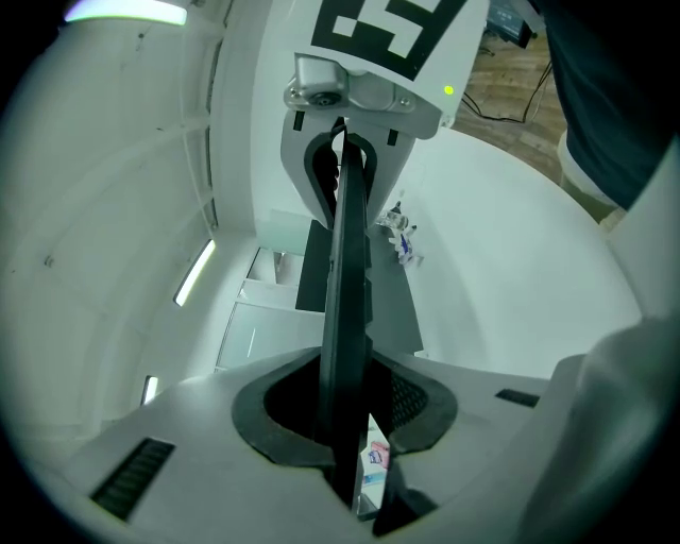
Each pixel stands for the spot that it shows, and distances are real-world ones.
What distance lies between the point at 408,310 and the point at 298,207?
3.092m

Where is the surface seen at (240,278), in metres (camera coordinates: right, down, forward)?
(-2.033, 0.167, 3.041)

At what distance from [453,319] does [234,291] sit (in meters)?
3.427

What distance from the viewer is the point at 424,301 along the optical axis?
58.1 centimetres

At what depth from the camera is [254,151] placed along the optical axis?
2.202 meters

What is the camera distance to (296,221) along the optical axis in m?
3.360

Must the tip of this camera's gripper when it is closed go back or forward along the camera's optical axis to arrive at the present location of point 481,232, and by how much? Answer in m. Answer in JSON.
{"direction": "forward", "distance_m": 0.255}

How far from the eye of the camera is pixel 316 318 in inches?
118.06

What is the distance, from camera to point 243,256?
335.8 centimetres

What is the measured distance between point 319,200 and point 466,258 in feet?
1.608

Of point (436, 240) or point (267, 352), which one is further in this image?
point (267, 352)

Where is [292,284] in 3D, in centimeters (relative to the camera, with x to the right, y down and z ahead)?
(-102.5, 29.9, 351.0)

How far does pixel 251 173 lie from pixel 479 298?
3507 mm

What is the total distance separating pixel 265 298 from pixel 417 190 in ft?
9.983

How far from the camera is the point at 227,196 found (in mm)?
2854

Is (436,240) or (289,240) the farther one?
(289,240)

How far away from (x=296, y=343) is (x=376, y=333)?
98.51 inches

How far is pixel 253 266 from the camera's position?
3.481 m

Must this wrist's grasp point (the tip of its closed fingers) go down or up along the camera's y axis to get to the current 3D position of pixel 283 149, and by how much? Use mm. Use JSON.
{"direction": "up", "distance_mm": 157}

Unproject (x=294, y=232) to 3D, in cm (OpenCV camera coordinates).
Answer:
(-100.9, -89.6, 358.5)

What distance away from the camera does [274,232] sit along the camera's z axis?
358.4 centimetres

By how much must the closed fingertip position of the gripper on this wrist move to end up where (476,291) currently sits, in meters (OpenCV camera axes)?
(0.378, 0.005, 0.258)

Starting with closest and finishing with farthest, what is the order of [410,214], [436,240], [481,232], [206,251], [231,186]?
1. [481,232]
2. [436,240]
3. [410,214]
4. [206,251]
5. [231,186]

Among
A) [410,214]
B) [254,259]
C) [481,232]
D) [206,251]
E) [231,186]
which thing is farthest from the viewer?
[254,259]

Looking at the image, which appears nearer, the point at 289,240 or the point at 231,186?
the point at 231,186

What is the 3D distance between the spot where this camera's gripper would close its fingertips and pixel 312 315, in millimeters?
3058

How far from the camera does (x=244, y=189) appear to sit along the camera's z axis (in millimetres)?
2780
